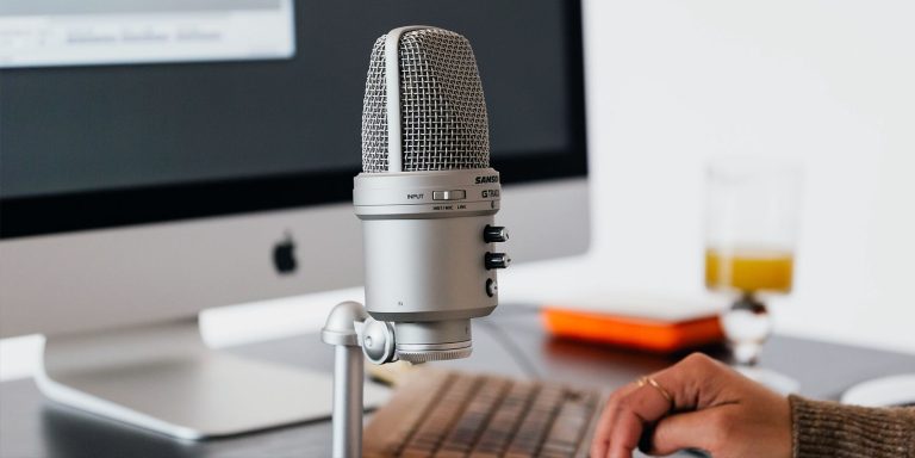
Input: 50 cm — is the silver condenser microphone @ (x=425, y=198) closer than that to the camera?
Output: no
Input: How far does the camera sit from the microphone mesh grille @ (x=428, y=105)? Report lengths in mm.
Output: 891 mm
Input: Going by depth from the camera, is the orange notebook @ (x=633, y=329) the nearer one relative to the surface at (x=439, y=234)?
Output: no
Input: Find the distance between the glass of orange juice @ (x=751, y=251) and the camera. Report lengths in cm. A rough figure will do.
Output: 143 cm
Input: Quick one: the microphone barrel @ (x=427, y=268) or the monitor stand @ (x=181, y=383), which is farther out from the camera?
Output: the monitor stand
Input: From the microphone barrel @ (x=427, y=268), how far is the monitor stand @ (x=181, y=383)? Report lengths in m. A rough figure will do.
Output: 0.40 m
